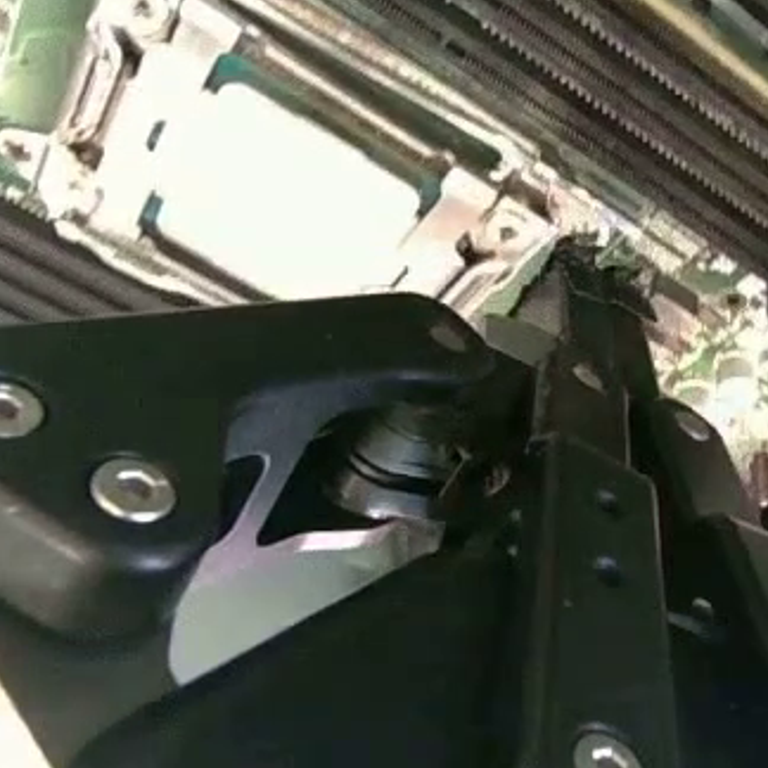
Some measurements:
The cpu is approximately 4.6 centimeters in width.
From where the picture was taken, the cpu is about 16.5 centimeters away.
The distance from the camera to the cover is 15.7 centimeters.
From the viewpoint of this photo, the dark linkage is 15.7 centimeters away.
